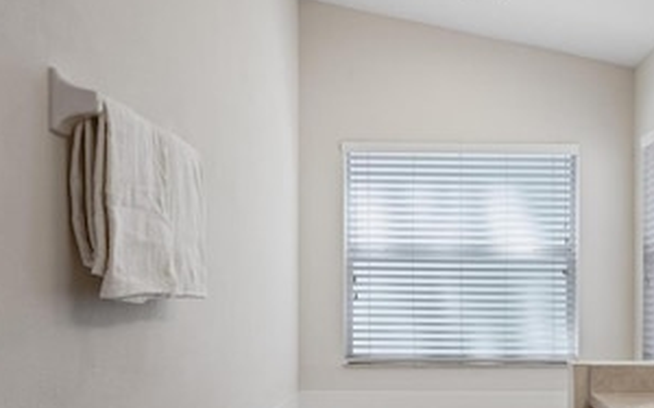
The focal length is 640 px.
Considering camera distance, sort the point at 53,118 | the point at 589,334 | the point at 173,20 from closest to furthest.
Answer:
the point at 53,118 → the point at 173,20 → the point at 589,334

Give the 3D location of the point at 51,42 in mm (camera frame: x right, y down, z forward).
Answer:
(-519, -305, 1446)

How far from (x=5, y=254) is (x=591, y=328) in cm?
290

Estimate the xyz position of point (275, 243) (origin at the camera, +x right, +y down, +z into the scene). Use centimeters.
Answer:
(-22, 19, 312)

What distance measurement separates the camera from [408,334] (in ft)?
11.4

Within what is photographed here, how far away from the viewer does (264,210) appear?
2939 millimetres

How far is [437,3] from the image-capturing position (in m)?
3.30

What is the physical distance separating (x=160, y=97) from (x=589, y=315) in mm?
2475

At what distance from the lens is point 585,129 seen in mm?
3411

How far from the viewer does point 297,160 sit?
11.8ft

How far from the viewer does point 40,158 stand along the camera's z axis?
1386mm

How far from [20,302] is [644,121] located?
2995 mm

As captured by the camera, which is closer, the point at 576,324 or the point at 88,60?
the point at 88,60

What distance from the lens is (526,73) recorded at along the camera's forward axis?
3.49 m

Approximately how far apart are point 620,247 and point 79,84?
110 inches

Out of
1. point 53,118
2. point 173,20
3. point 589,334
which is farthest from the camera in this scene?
point 589,334

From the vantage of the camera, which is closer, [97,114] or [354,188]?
[97,114]

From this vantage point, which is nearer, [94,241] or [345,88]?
[94,241]

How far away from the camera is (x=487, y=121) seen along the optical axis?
3489mm

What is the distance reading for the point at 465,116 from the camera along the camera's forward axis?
11.5 ft

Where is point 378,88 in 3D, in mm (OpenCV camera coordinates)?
(302, -616, 3595)

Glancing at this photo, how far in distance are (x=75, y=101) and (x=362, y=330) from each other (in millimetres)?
2359

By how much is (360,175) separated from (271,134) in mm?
694
